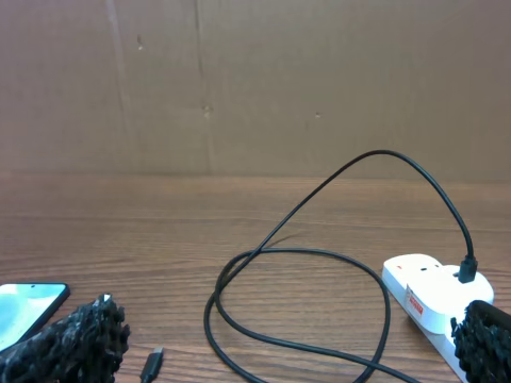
Input: After a 180-degree roll of the camera about its lens axis, is the phone @ [7, 317] pictured to the left or right of the white elongated power strip @ [433, 297]?
Options: right | left
Output: right
Input: From the camera's view, which way should the black plug @ [468, 265] be slid if it is meant to get closer to the phone @ [7, 317] sideways: right or left?
Options: left | right
Output: left
Input: If every pixel's x were replaced by width minus x, which side would the white elongated power strip @ [433, 297] land on, right or left?
Options: right | left
Output: left
